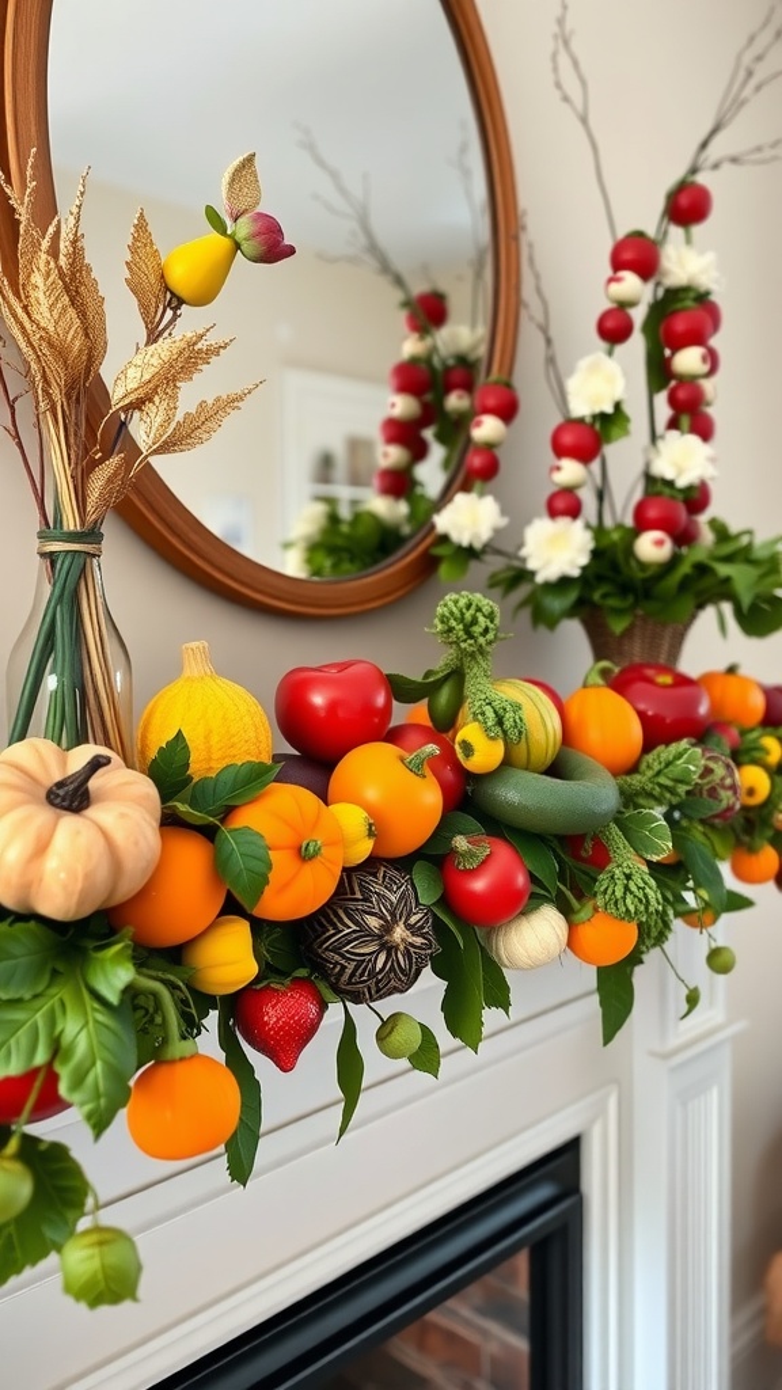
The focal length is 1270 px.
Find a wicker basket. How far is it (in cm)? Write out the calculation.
Position in the image: (634, 640)
Edge pixels: (587, 634), (682, 642)
Apparent span = √((682 - 587)² + (642 - 634)²) = 95 px
Real span ≈ 10.7 cm
Depth = focal length · real span / apparent span = 1270 · 10.7 / 95 = 143.0 cm
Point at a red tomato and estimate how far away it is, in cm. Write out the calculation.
Position in the image: (333, 707)
Edge pixels: (276, 718), (391, 695)
Apparent span = √((391 - 276)² + (718 - 695)²) = 117 px
Real span ≈ 9.0 cm
Depth = focal length · real span / apparent span = 1270 · 9.0 / 117 = 97.7 cm
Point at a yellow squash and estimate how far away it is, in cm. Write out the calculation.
Position in the image: (205, 717)
Edge pixels: (152, 697), (270, 744)
Apparent span = √((270 - 152)² + (744 - 697)²) = 127 px
Real span ≈ 9.2 cm
Depth = focal length · real span / apparent span = 1270 · 9.2 / 127 = 92.0 cm
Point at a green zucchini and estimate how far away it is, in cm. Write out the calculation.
Position in the image: (550, 796)
Edge pixels: (469, 796), (618, 796)
Apparent span = 618 - 469 = 149 px
Real span ≈ 11.4 cm
Depth = focal length · real span / apparent span = 1270 · 11.4 / 149 = 97.2 cm
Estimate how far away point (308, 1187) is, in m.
1.210
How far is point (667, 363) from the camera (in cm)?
140.6
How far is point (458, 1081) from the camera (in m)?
1.378
